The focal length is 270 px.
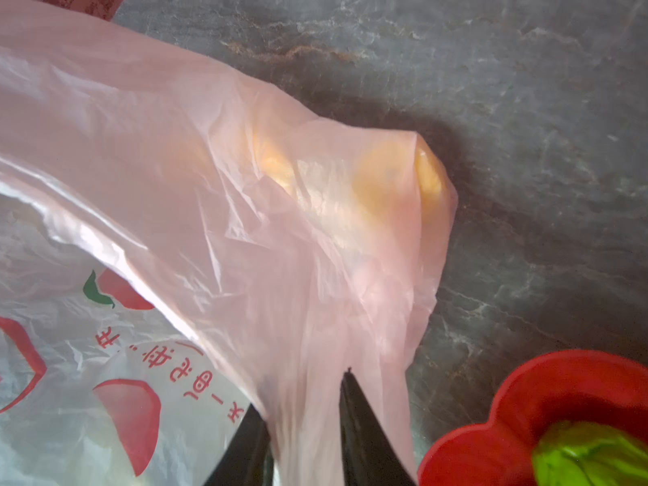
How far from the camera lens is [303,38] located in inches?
11.76

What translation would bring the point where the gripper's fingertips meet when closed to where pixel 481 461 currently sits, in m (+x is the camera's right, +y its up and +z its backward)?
(0.113, -0.089, -0.101)

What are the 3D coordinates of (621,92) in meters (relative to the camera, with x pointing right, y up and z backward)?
(0.225, 0.106, -0.223)

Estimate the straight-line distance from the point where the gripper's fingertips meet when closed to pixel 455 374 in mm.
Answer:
175

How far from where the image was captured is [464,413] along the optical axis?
219mm

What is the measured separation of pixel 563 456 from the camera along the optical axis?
0.164 m

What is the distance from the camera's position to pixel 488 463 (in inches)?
7.87

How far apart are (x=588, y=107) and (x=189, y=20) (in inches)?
17.26

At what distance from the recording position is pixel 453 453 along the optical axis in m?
0.184

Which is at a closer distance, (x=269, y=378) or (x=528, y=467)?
(x=269, y=378)

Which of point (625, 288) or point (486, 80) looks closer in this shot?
point (625, 288)

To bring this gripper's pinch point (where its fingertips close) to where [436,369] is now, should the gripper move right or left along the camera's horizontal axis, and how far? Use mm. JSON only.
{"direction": "right", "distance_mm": 96}

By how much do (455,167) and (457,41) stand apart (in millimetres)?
113

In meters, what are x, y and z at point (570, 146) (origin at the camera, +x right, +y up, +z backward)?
(0.190, 0.070, -0.226)

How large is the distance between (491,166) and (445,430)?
200mm

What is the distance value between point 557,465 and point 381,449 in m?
0.169

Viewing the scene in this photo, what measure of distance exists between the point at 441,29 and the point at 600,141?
0.157 metres

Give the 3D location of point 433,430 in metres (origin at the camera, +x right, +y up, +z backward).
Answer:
(0.085, -0.136, -0.222)

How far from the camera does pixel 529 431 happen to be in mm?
196

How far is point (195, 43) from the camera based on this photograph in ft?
1.103

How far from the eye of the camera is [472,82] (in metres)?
0.250

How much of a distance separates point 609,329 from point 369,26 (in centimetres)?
31.3

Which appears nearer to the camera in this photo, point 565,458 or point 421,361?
point 565,458

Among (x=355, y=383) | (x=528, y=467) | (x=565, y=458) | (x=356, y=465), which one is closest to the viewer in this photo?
(x=356, y=465)

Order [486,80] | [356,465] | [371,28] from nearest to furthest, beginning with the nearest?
[356,465]
[486,80]
[371,28]

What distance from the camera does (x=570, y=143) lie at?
226mm

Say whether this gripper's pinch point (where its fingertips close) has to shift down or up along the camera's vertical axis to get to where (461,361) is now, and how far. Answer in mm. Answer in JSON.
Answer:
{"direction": "down", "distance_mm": 37}
